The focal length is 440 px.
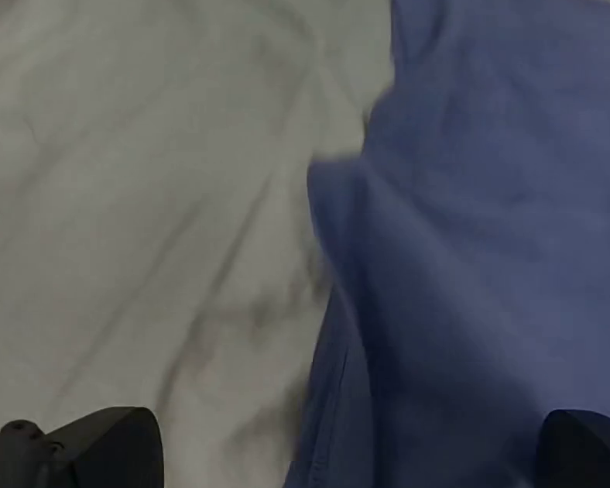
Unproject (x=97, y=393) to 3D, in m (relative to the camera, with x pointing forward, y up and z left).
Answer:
(0.151, -0.057, 0.080)

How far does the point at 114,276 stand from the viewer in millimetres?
176

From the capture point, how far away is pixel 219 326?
0.532ft

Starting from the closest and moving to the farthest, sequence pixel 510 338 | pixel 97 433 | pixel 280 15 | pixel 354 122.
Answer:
pixel 97 433, pixel 510 338, pixel 354 122, pixel 280 15

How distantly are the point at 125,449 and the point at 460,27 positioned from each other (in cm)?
27.8

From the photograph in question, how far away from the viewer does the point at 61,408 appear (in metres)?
0.15

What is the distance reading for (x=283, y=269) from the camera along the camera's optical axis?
0.564 ft

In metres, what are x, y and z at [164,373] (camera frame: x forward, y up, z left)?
(0.155, -0.048, 0.052)

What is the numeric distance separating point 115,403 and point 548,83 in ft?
0.88

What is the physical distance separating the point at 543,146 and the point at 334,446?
0.17 metres

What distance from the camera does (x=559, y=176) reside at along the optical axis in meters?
0.18

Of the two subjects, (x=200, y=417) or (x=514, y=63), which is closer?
(x=200, y=417)

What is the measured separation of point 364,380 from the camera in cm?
14.4

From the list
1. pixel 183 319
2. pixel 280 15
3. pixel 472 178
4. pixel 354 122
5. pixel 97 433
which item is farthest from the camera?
pixel 280 15

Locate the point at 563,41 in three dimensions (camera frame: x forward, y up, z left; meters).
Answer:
(0.236, 0.133, -0.169)

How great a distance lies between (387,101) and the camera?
21.3 cm

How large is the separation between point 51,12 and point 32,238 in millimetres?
234

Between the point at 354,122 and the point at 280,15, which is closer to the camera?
the point at 354,122

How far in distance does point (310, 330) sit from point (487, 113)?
0.466 ft

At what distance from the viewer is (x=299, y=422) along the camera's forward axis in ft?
0.47

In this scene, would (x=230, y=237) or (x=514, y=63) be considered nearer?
(x=230, y=237)

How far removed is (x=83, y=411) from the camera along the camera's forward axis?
5.82 inches

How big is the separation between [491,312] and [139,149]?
17.9 centimetres
